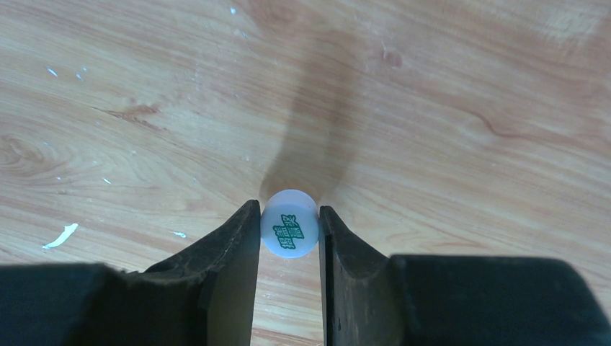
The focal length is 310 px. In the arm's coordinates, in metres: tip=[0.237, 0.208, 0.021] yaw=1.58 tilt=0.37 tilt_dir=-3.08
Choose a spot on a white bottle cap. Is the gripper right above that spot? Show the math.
White bottle cap: pixel (290, 229)
Where the gripper would land: (290, 208)
Offset right in the image ≈ 0.001 m
Offset up in the image ≈ -0.001 m
Image right, in the arm's axes = (cos(yaw), sin(yaw)) = (cos(1.58), sin(1.58)) = (-0.009, 1.000)
Image up, in the arm's axes = (-sin(yaw), cos(yaw)) = (-1.000, -0.009)
Move = offset right × image right + offset up × image up = 0.001 × (-0.009, 1.000) + (-0.001) × (-1.000, -0.009) = (0.001, 0.001) m
Goal = tip + move = (0.237, 0.208) + (0.001, 0.001) = (0.238, 0.209) m
Distance to move = √(0.001² + 0.001²) = 0.001 m
Lined up (within 0.02 m)? 0.001 < 0.02, so yes
